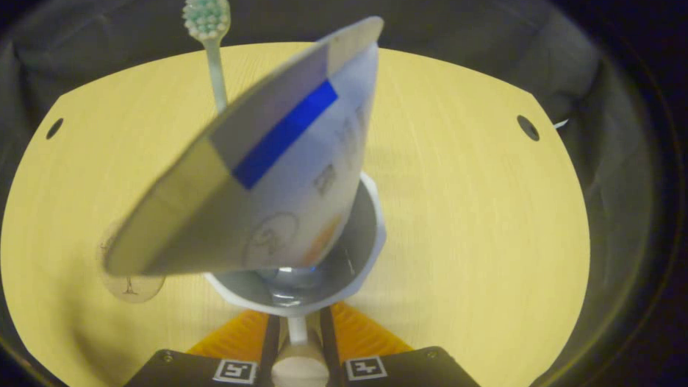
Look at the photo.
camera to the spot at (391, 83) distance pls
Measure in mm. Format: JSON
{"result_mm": 268}
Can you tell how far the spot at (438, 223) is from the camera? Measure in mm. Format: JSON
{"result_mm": 200}
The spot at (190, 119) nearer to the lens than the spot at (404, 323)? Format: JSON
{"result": false}
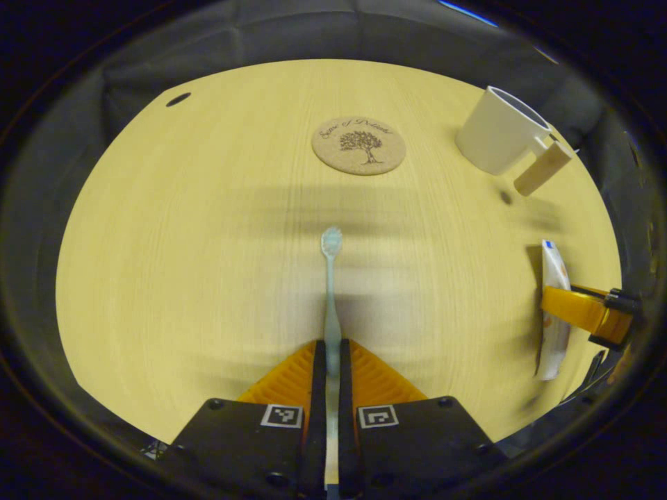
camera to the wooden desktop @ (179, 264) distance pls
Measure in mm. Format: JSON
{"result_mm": 170}
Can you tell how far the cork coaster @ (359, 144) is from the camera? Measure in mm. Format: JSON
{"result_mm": 210}
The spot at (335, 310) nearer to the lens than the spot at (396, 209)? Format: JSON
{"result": true}
